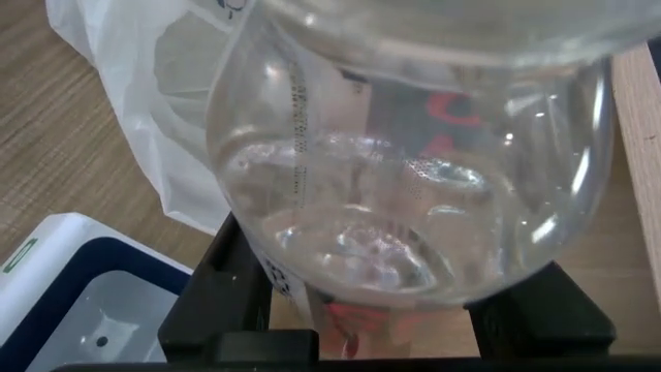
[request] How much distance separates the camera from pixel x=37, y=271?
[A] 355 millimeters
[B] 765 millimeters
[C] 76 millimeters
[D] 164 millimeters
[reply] D
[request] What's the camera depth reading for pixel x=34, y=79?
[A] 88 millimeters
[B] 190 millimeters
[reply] B
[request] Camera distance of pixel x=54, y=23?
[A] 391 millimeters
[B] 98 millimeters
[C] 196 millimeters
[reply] C
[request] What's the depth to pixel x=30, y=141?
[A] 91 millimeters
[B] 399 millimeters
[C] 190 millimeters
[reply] C
